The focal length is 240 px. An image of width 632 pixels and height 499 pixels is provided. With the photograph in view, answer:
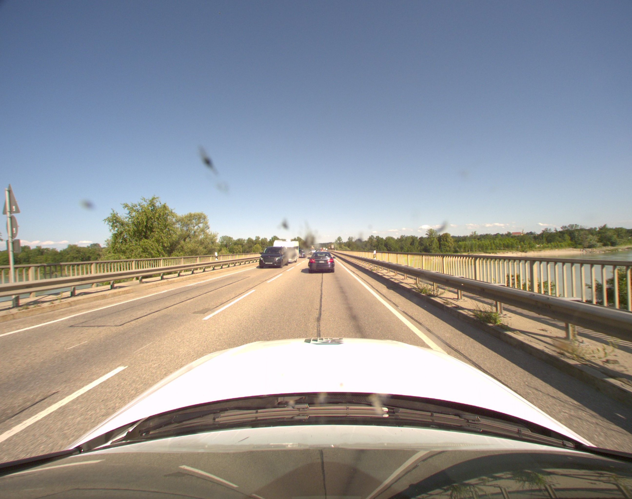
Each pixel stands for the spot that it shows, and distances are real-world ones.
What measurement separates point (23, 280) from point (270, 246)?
15.4 m

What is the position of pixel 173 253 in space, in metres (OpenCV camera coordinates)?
(-13.24, 0.47, 21.37)

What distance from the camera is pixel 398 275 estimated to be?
10742 mm

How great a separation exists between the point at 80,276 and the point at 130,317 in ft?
11.2

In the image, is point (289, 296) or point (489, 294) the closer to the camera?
point (489, 294)

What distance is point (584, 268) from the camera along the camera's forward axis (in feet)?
13.6

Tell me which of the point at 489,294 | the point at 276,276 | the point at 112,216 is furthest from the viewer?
the point at 112,216

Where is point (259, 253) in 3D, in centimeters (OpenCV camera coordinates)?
(-840, 76, 3252)

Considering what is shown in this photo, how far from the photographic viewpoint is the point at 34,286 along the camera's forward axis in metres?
6.09

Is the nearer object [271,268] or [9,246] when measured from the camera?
[9,246]

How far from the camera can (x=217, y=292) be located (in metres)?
8.60

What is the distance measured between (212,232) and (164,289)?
14.3 meters

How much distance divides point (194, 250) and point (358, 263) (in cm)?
1400

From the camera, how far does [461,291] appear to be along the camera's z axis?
21.4ft

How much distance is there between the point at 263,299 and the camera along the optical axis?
725cm

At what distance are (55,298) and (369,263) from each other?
1593 cm

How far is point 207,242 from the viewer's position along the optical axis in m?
22.7

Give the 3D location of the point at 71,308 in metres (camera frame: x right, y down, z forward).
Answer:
(-6.88, 1.65, 6.53)

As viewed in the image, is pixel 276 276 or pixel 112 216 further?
pixel 112 216

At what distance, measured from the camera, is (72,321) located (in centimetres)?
531

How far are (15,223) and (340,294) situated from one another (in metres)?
8.70

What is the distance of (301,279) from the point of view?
11.6 metres

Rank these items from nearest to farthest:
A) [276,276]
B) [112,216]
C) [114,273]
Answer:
[114,273] < [276,276] < [112,216]
